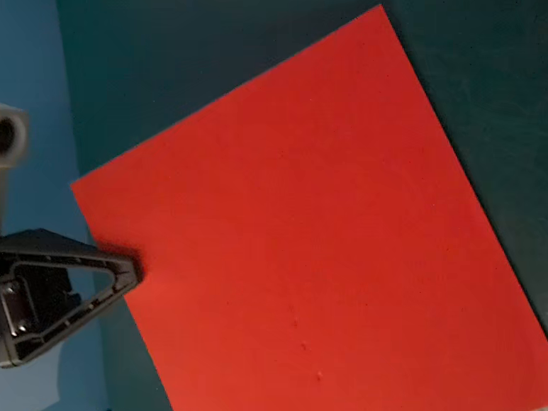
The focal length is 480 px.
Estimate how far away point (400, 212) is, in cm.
23.9
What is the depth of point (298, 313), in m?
0.25
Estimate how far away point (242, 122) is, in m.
0.26
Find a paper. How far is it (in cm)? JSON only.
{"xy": [337, 321], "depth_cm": 24.8}
